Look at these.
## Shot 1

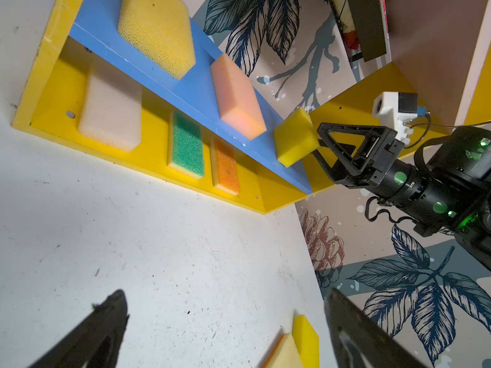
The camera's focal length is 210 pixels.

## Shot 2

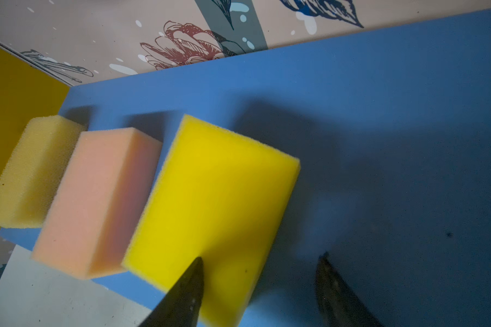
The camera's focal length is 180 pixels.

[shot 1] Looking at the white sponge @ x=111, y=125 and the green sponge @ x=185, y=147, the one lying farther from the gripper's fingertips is the green sponge.
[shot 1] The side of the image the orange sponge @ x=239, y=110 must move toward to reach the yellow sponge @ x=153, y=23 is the left.
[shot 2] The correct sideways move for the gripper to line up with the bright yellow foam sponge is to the left.
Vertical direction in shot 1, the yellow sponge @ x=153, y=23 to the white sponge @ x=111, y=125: down.
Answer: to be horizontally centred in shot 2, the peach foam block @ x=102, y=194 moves right.
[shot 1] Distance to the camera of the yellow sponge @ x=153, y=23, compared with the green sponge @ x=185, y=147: closer.
